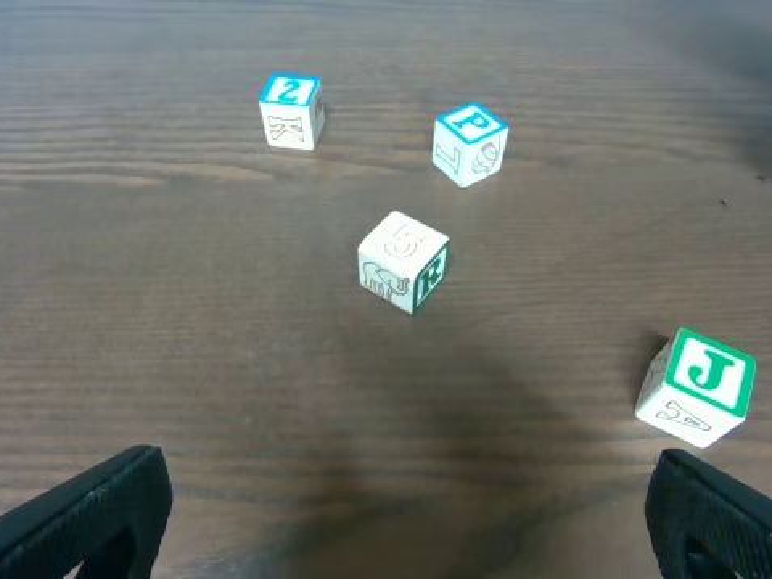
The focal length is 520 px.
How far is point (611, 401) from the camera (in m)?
0.222
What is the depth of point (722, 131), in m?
0.336
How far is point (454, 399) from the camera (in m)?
0.220
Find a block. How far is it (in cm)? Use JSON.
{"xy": [695, 394], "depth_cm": 19.1}
